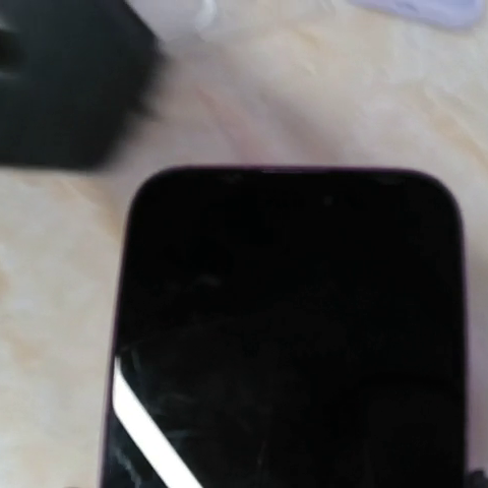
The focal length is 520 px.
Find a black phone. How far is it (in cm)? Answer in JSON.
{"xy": [290, 340], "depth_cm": 9.7}
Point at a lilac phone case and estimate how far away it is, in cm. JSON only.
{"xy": [452, 14], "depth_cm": 24.7}
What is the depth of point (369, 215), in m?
0.103
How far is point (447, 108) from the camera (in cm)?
22.1
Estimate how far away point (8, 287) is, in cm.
17.2
